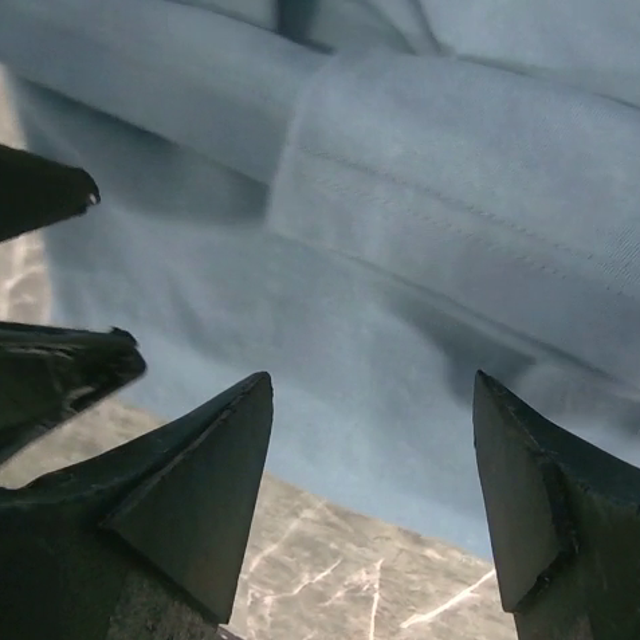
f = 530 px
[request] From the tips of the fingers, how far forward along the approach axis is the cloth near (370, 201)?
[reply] 2.9 centimetres
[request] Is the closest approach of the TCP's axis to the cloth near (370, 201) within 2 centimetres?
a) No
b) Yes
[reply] a
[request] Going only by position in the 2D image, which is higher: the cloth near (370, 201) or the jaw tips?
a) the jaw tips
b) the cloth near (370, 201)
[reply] b
